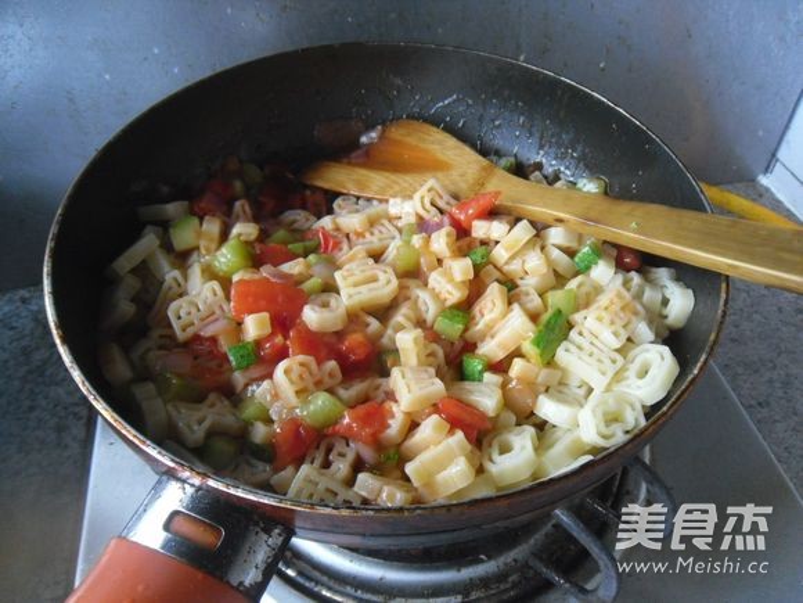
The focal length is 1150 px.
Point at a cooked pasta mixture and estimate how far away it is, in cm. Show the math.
Pixel: (382, 341)
Edges: (100, 325), (673, 358)
Apparent size = √((673 - 100)² + (358 - 325)²) = 574 px
Physical size ≈ 21.9 cm
Distance from the camera = focal length × physical size / apparent size = 1150 × 21.9 / 574 = 43.9 cm
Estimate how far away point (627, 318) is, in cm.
43.3
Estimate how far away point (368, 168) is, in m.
0.513
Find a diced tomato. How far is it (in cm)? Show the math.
Pixel: (267, 300)
Edges: (231, 294), (302, 307)
Apparent size = √((302 - 231)² + (307 - 294)²) = 72 px
Physical size ≈ 2.8 cm
Distance from the camera = focal length × physical size / apparent size = 1150 × 2.8 / 72 = 44.7 cm
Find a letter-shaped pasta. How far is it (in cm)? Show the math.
Pixel: (204, 419)
Edges: (170, 422), (240, 419)
Apparent size = √((240 - 170)² + (422 - 419)²) = 70 px
Physical size ≈ 2.5 cm
Distance from the camera = focal length × physical size / apparent size = 1150 × 2.5 / 70 = 41.1 cm
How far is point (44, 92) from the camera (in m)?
0.503
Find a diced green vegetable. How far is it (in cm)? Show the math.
Pixel: (550, 336)
Edges: (539, 363), (560, 309)
Apparent size = √((560 - 539)² + (363 - 309)²) = 58 px
Physical size ≈ 2.2 cm
Distance from the camera = focal length × physical size / apparent size = 1150 × 2.2 / 58 = 43.6 cm
